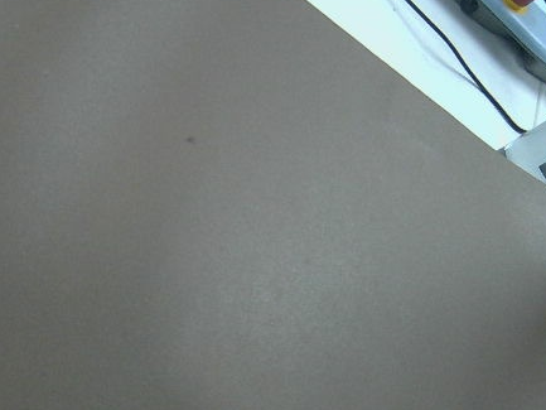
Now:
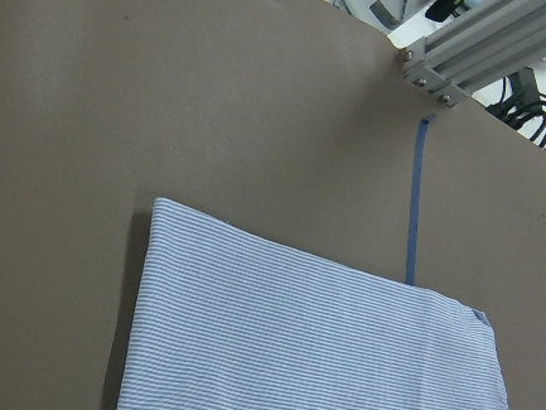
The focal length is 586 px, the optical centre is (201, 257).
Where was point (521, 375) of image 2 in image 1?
out of view
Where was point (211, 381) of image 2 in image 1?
out of view
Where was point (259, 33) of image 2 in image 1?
[398, 188]
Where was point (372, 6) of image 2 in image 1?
[543, 166]
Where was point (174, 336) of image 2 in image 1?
out of view
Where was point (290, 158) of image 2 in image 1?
[431, 398]
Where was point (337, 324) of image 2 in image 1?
out of view
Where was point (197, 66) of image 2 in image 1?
[293, 227]
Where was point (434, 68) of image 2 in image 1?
out of view
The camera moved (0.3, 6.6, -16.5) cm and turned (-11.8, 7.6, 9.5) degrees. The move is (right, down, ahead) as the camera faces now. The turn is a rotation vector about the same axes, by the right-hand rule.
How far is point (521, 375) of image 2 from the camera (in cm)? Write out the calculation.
Match in image 1: out of view, so can't triangulate
Estimated depth ≈ 51.8 cm
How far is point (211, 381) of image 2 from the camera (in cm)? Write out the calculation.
Match in image 1: out of view, so can't triangulate
Estimated depth ≈ 35.8 cm
